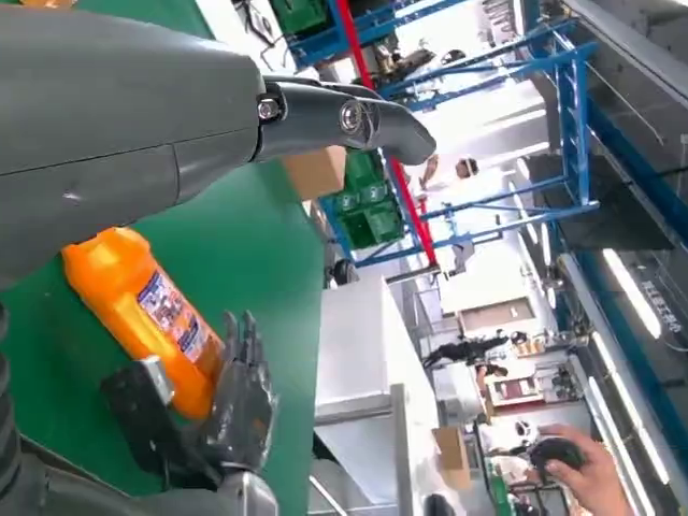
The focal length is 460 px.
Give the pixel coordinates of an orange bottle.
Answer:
[141,305]

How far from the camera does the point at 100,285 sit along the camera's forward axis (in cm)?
38.1

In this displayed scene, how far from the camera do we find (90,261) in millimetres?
379

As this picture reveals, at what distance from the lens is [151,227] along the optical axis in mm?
558

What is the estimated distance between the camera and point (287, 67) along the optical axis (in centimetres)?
129.3

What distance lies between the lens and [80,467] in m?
0.366
